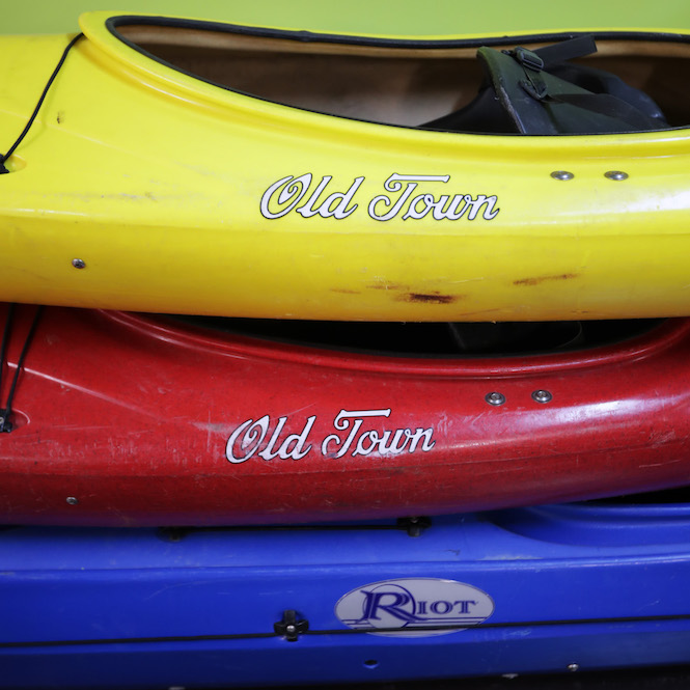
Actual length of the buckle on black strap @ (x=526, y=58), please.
0.2 feet
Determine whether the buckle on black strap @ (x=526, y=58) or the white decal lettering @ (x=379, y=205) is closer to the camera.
the white decal lettering
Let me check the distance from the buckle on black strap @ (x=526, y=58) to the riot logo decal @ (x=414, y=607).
2.5 feet
